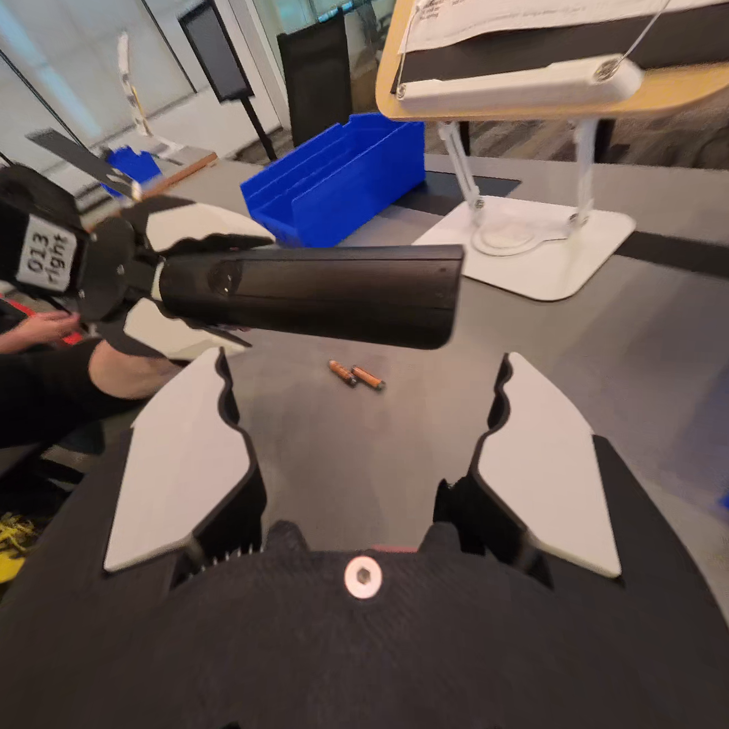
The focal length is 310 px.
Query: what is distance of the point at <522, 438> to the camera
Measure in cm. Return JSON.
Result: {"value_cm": 8.1}
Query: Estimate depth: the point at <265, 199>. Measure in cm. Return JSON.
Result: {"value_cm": 60.0}
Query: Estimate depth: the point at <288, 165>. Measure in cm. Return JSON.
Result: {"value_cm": 60.1}
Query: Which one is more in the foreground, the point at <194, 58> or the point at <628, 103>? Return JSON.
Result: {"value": "point at <628, 103>"}
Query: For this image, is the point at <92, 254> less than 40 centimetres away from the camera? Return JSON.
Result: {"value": true}
